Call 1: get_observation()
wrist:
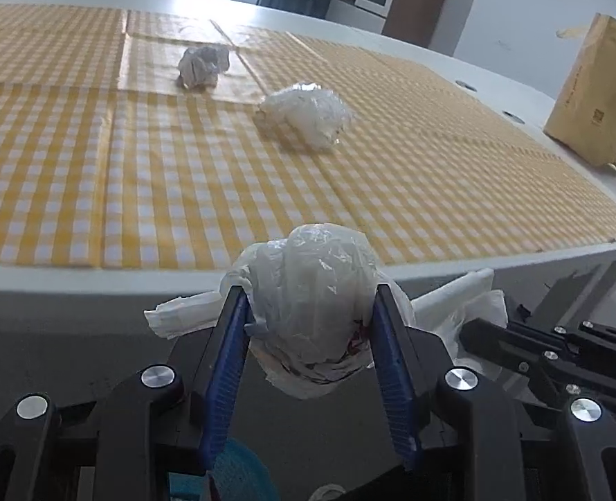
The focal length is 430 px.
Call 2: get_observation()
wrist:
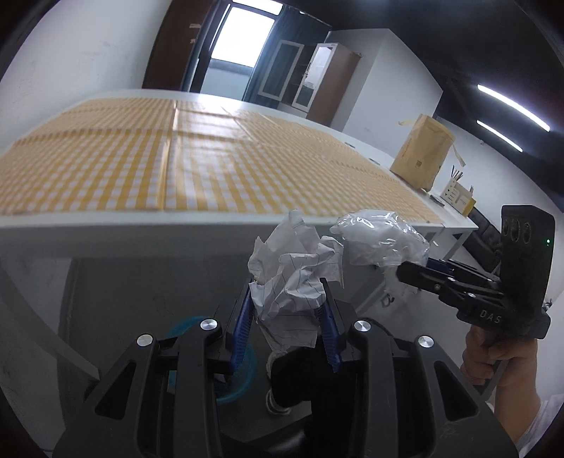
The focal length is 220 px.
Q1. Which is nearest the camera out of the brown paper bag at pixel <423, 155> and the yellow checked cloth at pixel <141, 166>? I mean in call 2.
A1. yellow checked cloth

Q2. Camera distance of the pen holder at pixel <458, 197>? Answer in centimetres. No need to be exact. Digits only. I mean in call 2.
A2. 111

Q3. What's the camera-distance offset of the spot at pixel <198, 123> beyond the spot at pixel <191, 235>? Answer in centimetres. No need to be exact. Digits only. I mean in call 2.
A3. 26

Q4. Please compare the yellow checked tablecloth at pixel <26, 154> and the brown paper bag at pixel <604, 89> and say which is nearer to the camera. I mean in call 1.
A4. yellow checked tablecloth

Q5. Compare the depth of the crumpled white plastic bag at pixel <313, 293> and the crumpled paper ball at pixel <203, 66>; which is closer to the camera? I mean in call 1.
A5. crumpled white plastic bag

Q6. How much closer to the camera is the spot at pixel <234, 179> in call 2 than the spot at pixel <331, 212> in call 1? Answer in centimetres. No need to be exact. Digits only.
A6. 6

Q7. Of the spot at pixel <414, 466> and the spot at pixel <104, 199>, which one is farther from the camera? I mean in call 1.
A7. spot at pixel <104, 199>

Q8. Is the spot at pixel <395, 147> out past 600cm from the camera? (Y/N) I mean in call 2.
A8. N

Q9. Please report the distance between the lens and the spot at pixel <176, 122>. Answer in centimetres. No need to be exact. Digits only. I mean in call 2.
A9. 41

